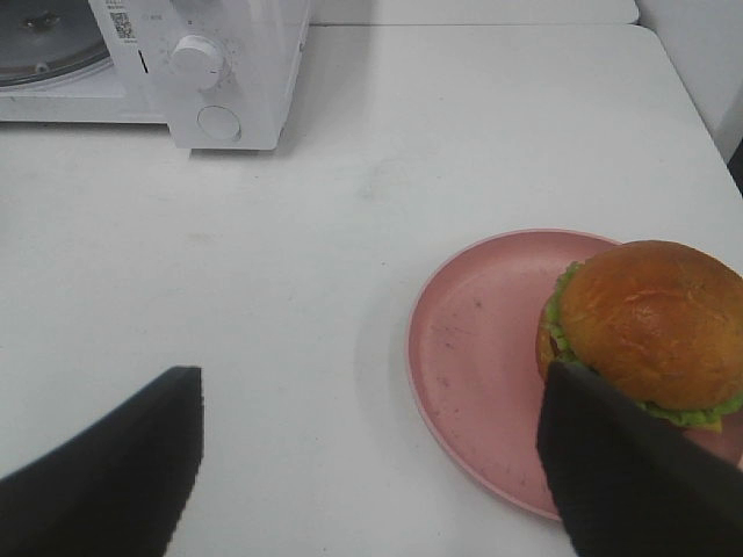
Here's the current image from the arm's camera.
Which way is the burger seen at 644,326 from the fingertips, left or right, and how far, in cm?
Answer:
Right: 14.3 cm
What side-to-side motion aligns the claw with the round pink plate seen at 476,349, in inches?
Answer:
Right: 3.0 in
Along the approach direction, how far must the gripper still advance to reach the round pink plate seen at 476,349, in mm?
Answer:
242 mm
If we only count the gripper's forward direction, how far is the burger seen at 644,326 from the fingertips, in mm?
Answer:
163 mm
